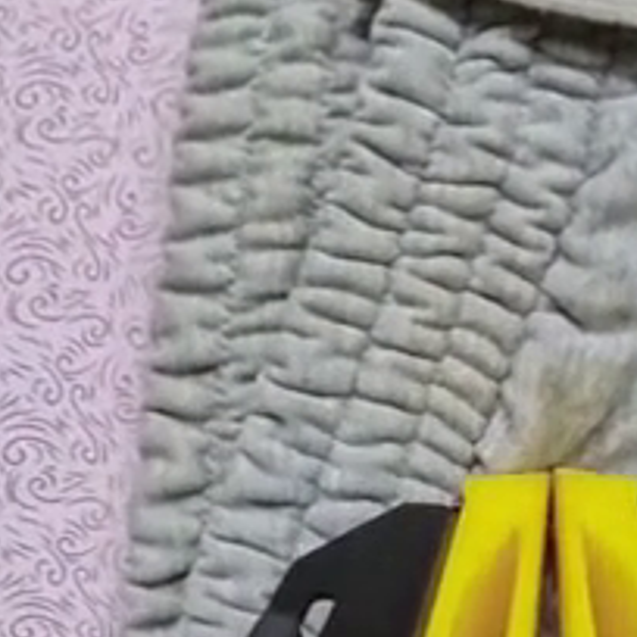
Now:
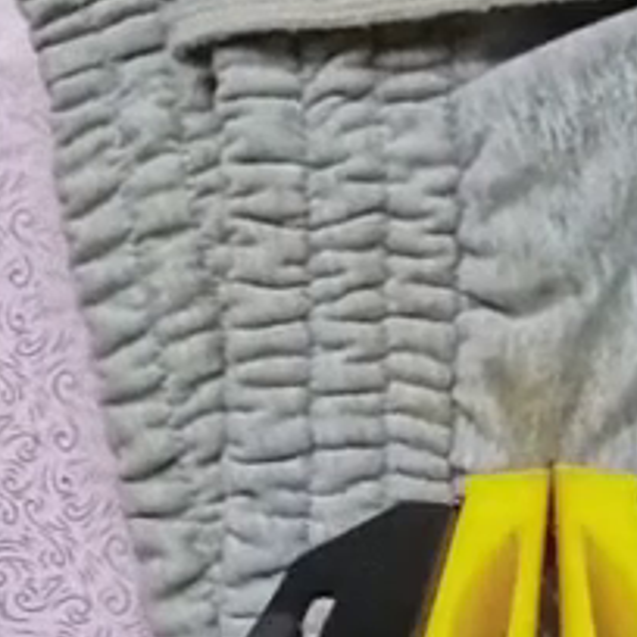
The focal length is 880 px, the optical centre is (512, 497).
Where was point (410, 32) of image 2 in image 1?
[579, 31]
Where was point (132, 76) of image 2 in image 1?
out of view
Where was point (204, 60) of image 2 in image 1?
out of view
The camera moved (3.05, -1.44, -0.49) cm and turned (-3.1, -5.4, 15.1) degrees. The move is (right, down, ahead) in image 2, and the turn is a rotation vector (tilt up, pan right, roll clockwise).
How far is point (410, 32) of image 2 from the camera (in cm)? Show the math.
Match in image 1: (579, 31)
Lens distortion: too large to triangulate
Estimated depth ~ 18.8 cm
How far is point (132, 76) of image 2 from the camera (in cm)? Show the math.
Match in image 1: out of view, so can't triangulate
Estimated depth ~ 19.2 cm
